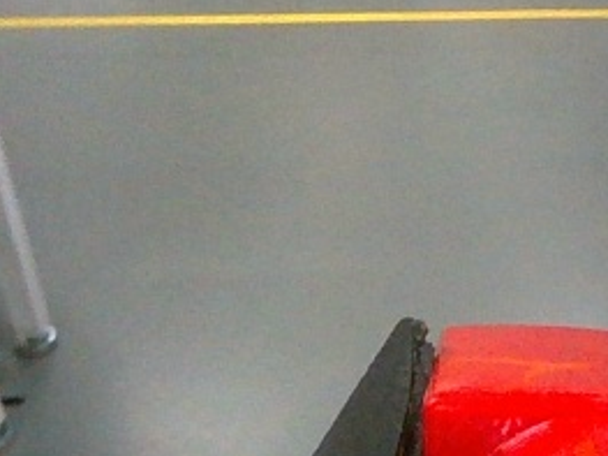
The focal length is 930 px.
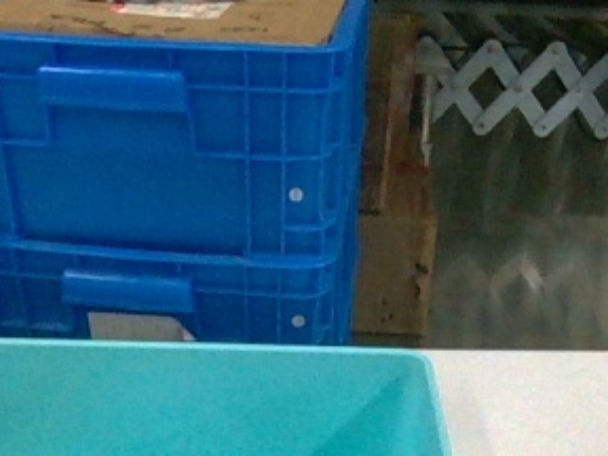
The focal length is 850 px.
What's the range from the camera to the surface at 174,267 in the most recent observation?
Roughly 65.9 cm.
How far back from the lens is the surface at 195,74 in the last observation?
60.5 cm, roughly.
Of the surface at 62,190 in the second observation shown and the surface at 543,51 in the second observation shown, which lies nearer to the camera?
The surface at 62,190 in the second observation shown sits closer.
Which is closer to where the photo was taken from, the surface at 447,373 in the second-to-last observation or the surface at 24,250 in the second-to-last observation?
Going with the surface at 447,373 in the second-to-last observation.
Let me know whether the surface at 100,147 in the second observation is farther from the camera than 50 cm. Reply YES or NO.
YES
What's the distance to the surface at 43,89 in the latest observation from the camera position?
60.9 cm or so.
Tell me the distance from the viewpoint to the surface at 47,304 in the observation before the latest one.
175.7 cm.
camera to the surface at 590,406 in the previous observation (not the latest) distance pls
It's about 7.9 cm away.
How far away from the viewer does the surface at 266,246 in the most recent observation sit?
Maybe 65.0 cm.
